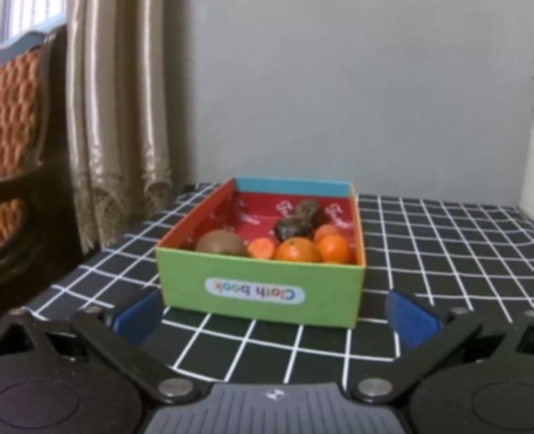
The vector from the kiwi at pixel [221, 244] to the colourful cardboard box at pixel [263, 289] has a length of 7.1 centimeters.
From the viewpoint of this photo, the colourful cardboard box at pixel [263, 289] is 24.7 centimeters away.
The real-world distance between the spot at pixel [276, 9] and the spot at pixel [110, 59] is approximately 32.7 centimeters.
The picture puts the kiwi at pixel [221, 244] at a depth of 30.0 centimeters.
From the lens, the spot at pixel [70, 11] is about 49.7 centimeters away.
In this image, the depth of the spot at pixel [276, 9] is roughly 55.4 centimeters.
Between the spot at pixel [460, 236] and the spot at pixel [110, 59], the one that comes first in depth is the spot at pixel [460, 236].
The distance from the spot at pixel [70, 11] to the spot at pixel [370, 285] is 70.3 centimeters.
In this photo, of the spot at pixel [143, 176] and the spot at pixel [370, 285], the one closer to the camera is the spot at pixel [370, 285].
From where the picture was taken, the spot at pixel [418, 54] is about 51.0 centimeters away.
